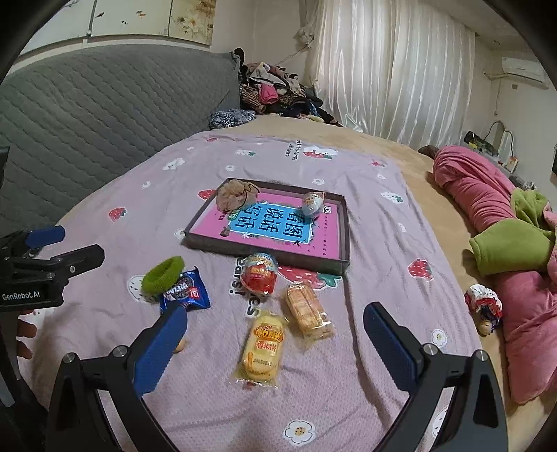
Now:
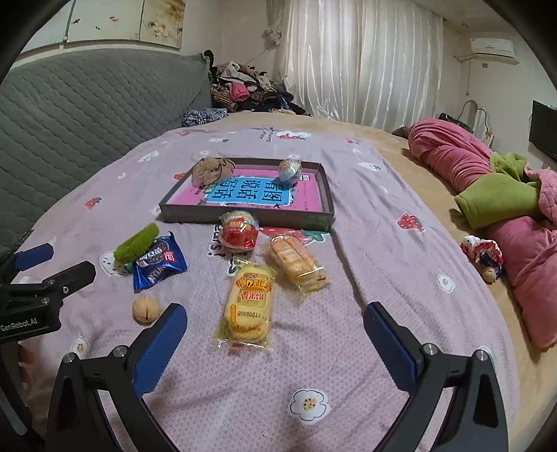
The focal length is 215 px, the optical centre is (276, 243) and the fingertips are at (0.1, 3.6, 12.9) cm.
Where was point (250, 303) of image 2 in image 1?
[264, 352]
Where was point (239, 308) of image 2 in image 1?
[255, 356]
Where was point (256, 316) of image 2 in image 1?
[268, 364]
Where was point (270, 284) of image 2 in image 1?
[282, 334]
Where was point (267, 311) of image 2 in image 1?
[277, 360]
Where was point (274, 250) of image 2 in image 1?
[289, 300]
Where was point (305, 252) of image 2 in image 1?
[316, 305]
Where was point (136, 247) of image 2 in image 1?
[164, 283]
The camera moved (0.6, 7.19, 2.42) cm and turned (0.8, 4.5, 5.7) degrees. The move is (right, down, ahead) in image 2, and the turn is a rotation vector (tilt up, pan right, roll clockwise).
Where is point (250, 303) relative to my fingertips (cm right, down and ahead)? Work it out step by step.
In image 1: (264, 352)
Lens distortion: too large to triangulate
Estimated depth ~ 18.8 cm
Right of the camera ~ -2.3 cm
Down from the camera ~ 5.5 cm
Offset = (right, down, depth) - fingertips = (-2.3, 5.5, 18.8) - (0.1, 3.6, 12.9) = (-2.4, 1.9, 5.9) cm
Would the fingertips close on that exact spot? no
